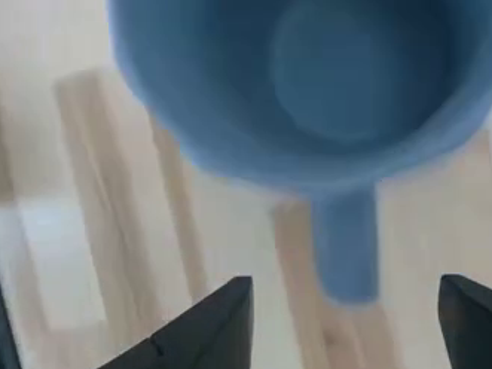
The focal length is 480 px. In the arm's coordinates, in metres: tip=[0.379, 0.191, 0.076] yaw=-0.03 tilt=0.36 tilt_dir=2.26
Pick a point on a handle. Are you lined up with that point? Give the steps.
Handle: at (344, 212)
Spot straight below the gripper: (378, 238)
Gap right in the image ≈ -0.013 m
Gap up in the image ≈ 0.011 m
Image right, in the arm's axes = (cos(yaw), sin(yaw)) = (cos(-0.03), sin(-0.03)) = (1.000, -0.030)
Image up, in the arm's axes = (-sin(yaw), cos(yaw)) = (0.030, 1.000)
Move = gap right * image right + gap up * image up = -0.013 * (1.000, -0.030) + 0.011 * (0.030, 1.000) = (-0.013, 0.011) m
New position = tip + move = (0.379, 0.191) + (-0.013, 0.011) = (0.366, 0.202) m
Length of the move = sqrt((-0.013)^2 + 0.011^2) = 0.017 m
Lined up (within 0.02 m)? 0.017 < 0.02, so yes
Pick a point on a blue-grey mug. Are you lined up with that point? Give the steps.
Blue-grey mug: at (320, 52)
Spot straight below the gripper: (378, 238)
Gap right in the image ≈ -0.023 m
Gap up in the image ≈ 0.072 m
Image right, in the arm's axes = (cos(yaw), sin(yaw)) = (cos(-0.03), sin(-0.03)) = (1.000, -0.030)
Image up, in the arm's axes = (-sin(yaw), cos(yaw)) = (0.030, 1.000)
Move = gap right * image right + gap up * image up = -0.023 * (1.000, -0.030) + 0.072 * (0.030, 1.000) = (-0.021, 0.073) m
New position = tip + move = (0.379, 0.191) + (-0.021, 0.073) = (0.358, 0.264) m
Length of the move = sqrt((-0.021)^2 + 0.073^2) = 0.076 m
Lined up (within 0.02 m)? 0.076 >= 0.02, so no
